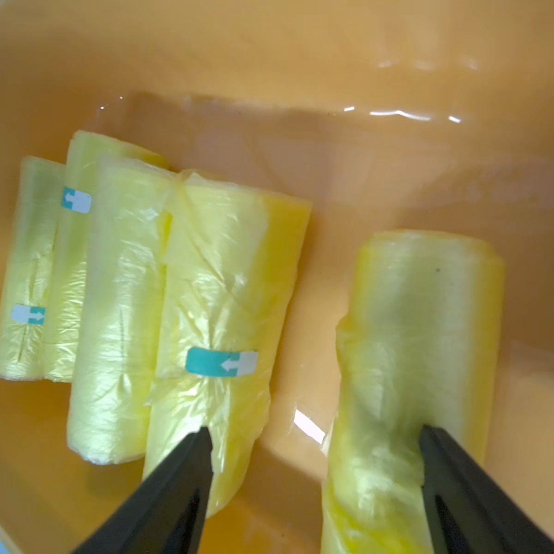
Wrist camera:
Distance from the claw tips to the sticker seen at (205, 362) is estimated at 58 mm.
To center on the yellow roll seen at (417, 333), the arm must translate right.
The approach-axis offset between the TCP and the yellow roll seen at (417, 333) is 18 mm.
